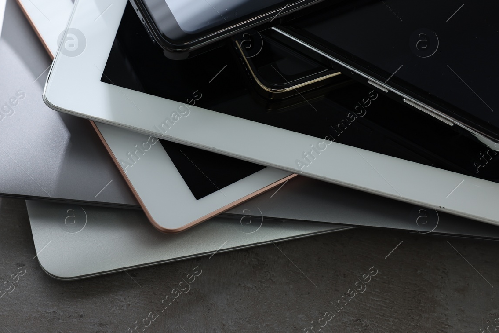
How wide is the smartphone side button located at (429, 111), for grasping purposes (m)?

0.002 m

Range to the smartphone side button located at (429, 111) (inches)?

11.3 in

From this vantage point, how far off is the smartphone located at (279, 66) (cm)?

29.7 cm

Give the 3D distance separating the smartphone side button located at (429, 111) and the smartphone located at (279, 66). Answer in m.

0.067 m

